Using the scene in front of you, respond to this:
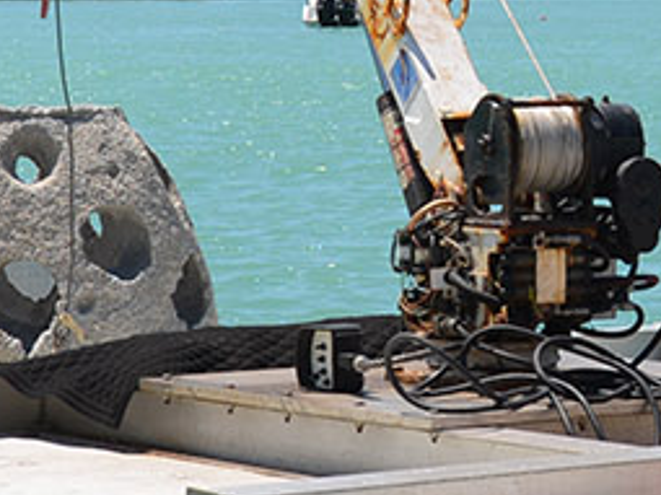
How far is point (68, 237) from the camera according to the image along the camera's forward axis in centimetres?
1174

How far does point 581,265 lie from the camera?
956 cm

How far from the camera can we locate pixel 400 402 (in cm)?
971

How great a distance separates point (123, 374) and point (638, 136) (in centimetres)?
169

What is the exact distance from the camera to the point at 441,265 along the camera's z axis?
9.86 m

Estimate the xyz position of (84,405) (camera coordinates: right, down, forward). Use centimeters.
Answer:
(-63, 41, 1044)

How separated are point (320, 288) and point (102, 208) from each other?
14.0 m

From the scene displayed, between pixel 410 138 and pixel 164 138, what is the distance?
4080 cm

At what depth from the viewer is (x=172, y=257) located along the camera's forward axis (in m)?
12.0

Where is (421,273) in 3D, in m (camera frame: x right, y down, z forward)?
(0.23, 0.06, 10.02)

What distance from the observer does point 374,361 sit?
34.0 ft

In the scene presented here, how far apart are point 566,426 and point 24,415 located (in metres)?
2.02

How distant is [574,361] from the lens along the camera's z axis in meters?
10.5

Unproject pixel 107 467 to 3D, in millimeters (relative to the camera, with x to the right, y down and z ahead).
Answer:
(-543, 538, 9866)

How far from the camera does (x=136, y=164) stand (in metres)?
12.0

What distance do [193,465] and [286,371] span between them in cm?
76

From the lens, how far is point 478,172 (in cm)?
959
